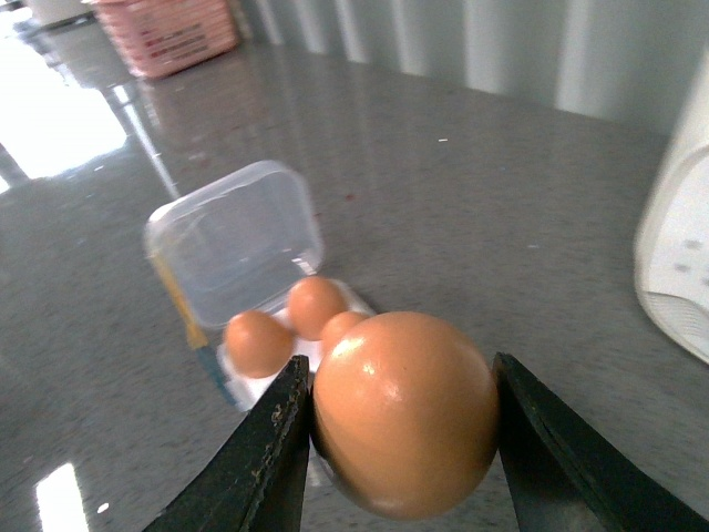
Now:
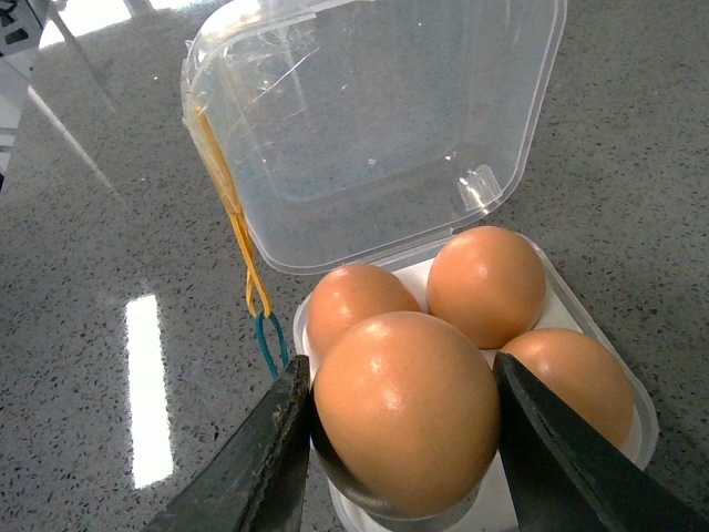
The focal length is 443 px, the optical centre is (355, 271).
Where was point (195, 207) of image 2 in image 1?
[137, 320]
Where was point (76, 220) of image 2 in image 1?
[44, 351]
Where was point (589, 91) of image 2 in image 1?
[378, 193]
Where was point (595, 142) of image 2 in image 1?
[383, 222]
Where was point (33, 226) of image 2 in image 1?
[7, 365]
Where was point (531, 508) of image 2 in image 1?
on the gripper
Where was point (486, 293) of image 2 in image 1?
[316, 309]
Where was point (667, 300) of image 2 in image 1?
[425, 296]
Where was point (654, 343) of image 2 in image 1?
hidden
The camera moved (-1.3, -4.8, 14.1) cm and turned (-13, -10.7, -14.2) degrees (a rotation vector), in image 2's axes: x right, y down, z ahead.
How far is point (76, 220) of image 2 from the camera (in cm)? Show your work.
Same point in image 1: (44, 351)
Lens distortion: small
Corrected for the turn = (44, 351) rotated by (13, 10.7, 14.2) degrees = (156, 186)
Parallax in x = 156 - 76 = 80 px
Pixels from centre = 156 - 355 = -199 px
Depth = (focal length × move right - pixels from centre × move ahead) / parallax = (443 × (-1.3) - (-199) × 14.1) / 80 = (-575.9 - (-2805.9)) / 80 = 2230 / 80 = 27.9 cm
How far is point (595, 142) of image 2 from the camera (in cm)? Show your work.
Same point in image 1: (383, 222)
Lens distortion: small
Corrected for the turn = (383, 222) rotated by (13, 10.7, 14.2) degrees = (497, 133)
Parallax in x = 497 - 595 = -98 px
Pixels from centre = 497 - 355 = 142 px
Depth = (focal length × move right - pixels from centre × move ahead) / parallax = (443 × (-1.3) - 142 × 14.1) / (-98) = (-575.9 - 2002.2) / (-98) = -2578.1 / (-98) = 26.3 cm
